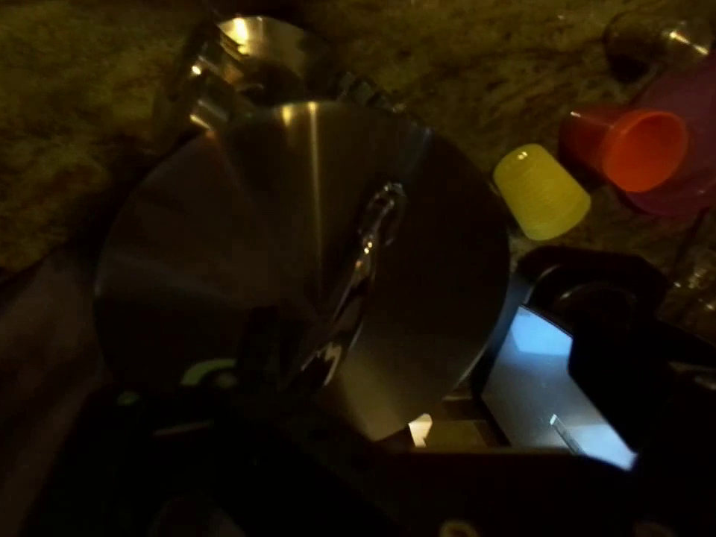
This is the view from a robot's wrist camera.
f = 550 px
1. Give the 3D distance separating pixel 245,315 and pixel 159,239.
roughly 1.9 inches
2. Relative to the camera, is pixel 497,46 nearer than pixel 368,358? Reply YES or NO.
NO
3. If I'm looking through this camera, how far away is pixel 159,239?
roughly 8.4 inches
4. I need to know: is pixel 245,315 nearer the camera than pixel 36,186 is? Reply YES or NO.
YES
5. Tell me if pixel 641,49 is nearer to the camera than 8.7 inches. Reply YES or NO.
NO
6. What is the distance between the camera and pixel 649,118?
roughly 20.6 inches
